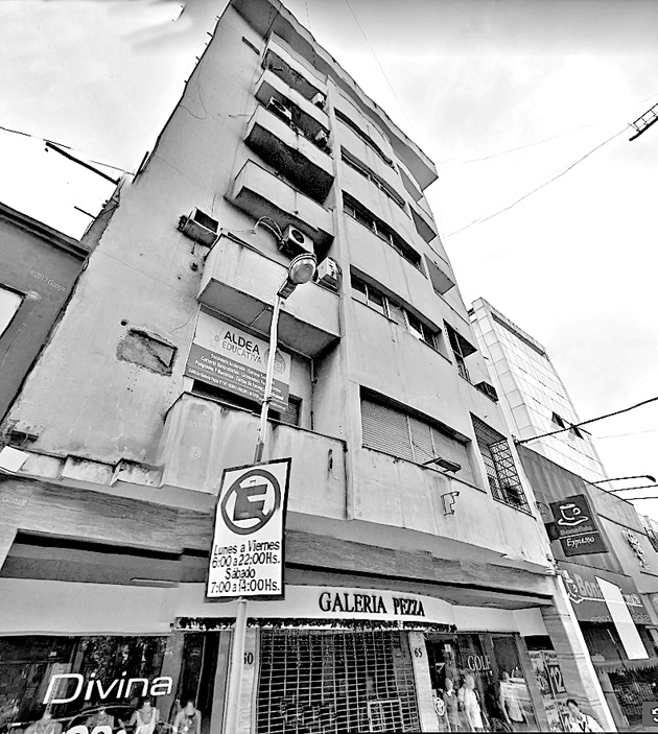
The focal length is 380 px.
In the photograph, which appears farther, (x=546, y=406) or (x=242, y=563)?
(x=546, y=406)

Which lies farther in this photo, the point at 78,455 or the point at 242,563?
the point at 78,455

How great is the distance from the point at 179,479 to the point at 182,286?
3.98m

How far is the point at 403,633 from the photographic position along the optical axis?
8.10 metres

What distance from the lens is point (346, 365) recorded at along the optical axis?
7.84 m

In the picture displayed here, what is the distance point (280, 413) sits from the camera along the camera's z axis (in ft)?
25.0

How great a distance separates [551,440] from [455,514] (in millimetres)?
29779

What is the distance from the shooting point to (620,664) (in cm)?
1362

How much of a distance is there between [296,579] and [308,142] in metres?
12.3

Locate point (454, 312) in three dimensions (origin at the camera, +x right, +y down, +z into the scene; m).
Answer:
(4.84, -2.09, 14.59)

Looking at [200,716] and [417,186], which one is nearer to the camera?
[200,716]

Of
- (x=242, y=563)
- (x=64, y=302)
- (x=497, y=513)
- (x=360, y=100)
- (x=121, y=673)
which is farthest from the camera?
(x=360, y=100)

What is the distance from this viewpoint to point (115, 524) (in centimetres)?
492

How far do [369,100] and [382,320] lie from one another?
15.5 meters

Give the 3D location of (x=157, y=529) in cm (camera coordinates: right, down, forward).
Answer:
(-235, 223, 520)

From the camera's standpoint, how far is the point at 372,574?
7156 millimetres

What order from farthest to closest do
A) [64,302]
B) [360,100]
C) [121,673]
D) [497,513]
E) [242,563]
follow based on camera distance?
[360,100] → [497,513] → [64,302] → [121,673] → [242,563]

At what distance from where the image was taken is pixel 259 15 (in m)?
14.8

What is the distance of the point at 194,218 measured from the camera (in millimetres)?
8109

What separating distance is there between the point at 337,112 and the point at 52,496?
16441 millimetres

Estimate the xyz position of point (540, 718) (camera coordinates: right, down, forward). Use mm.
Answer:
(5084, 8460, 9125)

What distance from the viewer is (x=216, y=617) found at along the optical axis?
5582 millimetres

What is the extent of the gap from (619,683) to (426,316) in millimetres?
14351
